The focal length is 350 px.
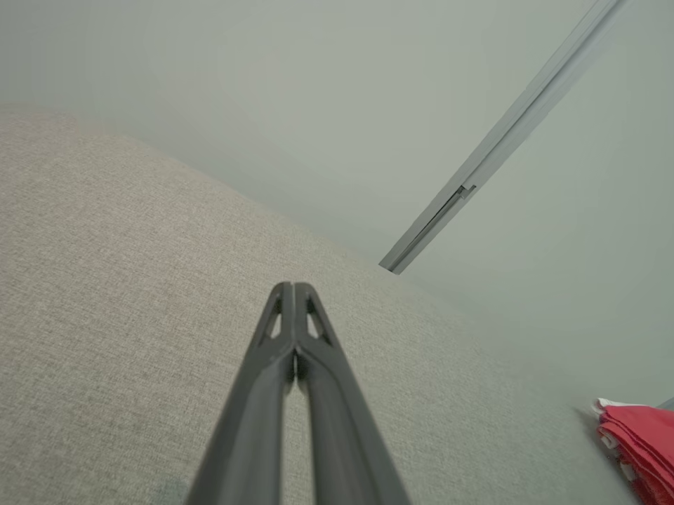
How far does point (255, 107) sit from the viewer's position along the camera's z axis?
25.16 inches

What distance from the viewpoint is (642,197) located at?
77.5 cm

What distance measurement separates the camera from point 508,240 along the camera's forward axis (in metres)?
0.834

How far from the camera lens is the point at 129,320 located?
0.204m

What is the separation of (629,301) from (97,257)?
3.712ft

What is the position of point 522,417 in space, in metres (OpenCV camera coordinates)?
(0.194, 0.174, 0.385)

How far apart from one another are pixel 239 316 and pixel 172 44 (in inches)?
22.16

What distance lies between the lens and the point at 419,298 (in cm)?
47.3

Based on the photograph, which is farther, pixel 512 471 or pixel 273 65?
pixel 273 65

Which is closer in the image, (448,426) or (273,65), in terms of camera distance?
(448,426)

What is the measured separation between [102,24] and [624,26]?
90.7cm

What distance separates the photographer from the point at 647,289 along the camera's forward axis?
89.4 centimetres

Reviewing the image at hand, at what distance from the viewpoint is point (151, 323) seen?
211mm

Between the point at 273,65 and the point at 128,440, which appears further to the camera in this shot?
the point at 273,65

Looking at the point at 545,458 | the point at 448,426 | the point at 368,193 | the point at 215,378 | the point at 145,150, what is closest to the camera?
the point at 215,378

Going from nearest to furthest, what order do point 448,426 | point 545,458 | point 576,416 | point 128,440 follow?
point 128,440 < point 448,426 < point 545,458 < point 576,416

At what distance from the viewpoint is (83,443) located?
0.147 metres

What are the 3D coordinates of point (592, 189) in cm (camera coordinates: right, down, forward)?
(53.3, -13.4, 76.9)

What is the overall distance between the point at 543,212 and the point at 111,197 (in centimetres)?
82.7

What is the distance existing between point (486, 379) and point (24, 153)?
512 millimetres

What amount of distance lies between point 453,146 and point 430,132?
0.192 feet

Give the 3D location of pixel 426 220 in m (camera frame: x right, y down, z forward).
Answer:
(0.197, -0.070, 0.797)

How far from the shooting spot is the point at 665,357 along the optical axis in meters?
1.009
